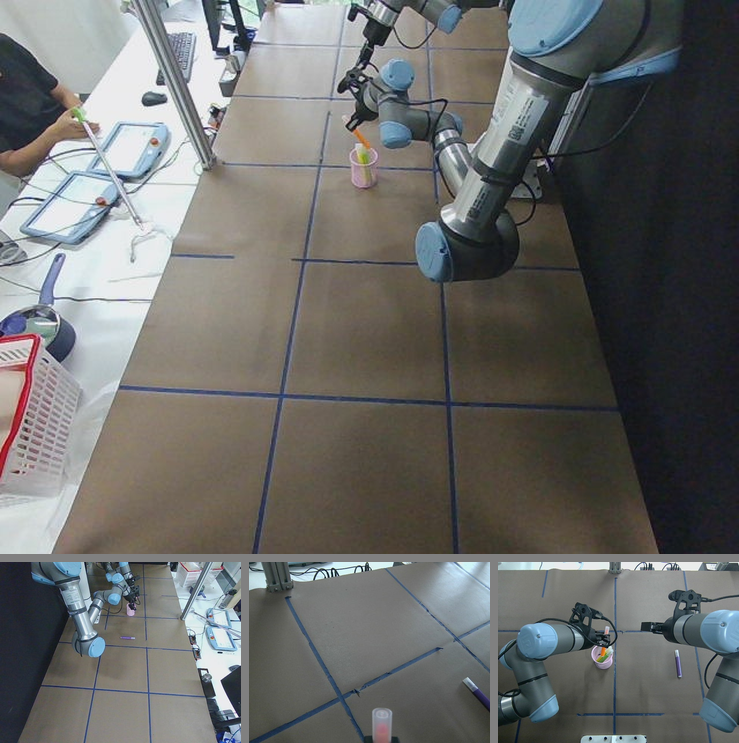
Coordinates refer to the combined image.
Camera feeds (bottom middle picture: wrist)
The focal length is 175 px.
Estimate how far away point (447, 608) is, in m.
0.622
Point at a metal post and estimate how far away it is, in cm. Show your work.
Pixel: (277, 576)
Edge pixels: (266, 577), (290, 572)
Span in pixels = sqrt((290 - 266)**2 + (577 - 572)**2) = 25 px
Physical span ~ 6.3 cm
Depth = focal length * physical span / span in pixels = 175 * 6.3 / 25 = 44.1 cm
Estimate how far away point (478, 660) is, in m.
0.502
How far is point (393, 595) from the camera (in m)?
0.610
